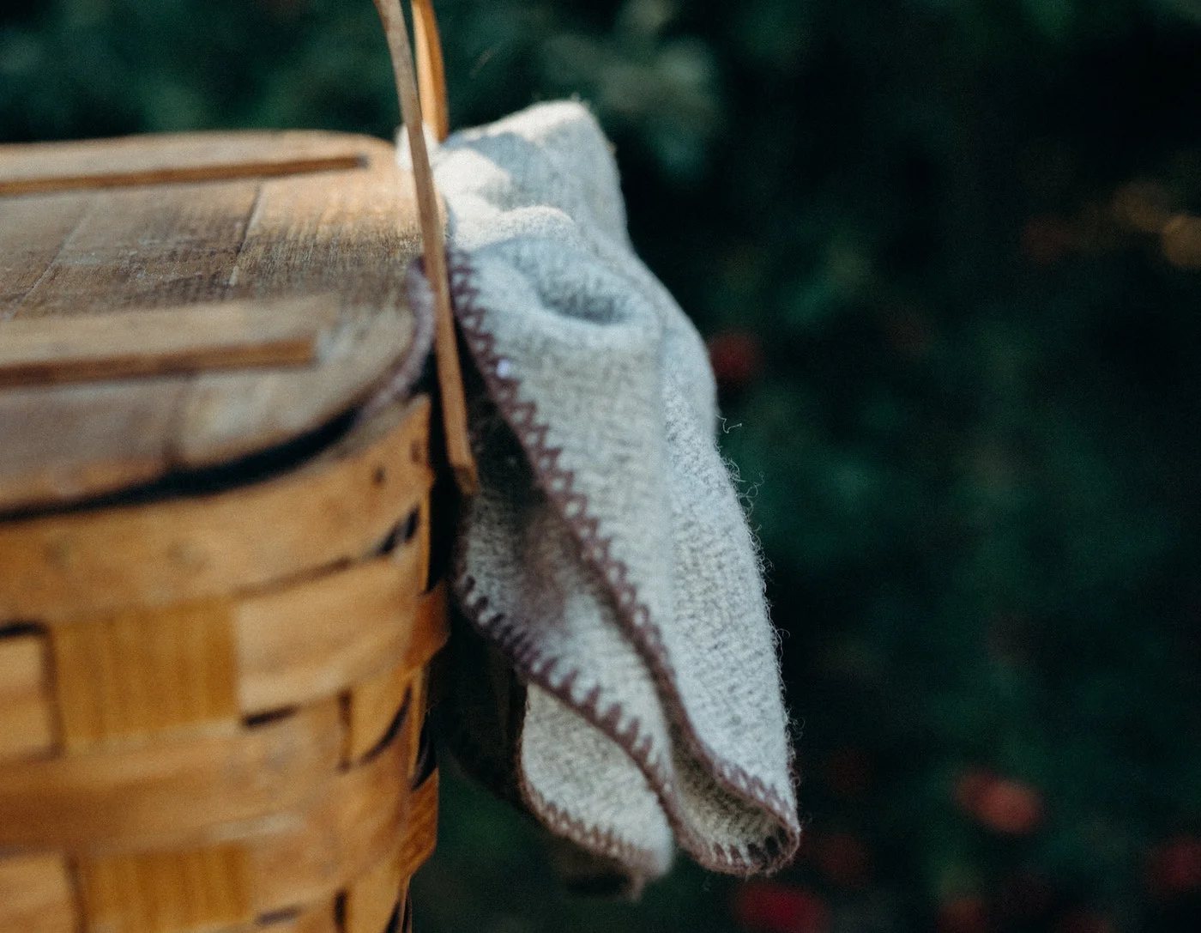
From the viewpoint of this photo, pixel [514, 348] is 0.760 m away.
From the viewpoint of this photo, the woven wood strip at [333, 629] is 0.711 m away.
From the viewpoint of this photo, the folded blanket at [603, 524] is 0.760 m away.
From the viewpoint of this photo, pixel [186, 612] is 0.683 m away.
From the viewpoint of this photo, pixel [220, 524] is 0.674 m away.
From the viewpoint of this photo, pixel [485, 537] is 0.805 m away.
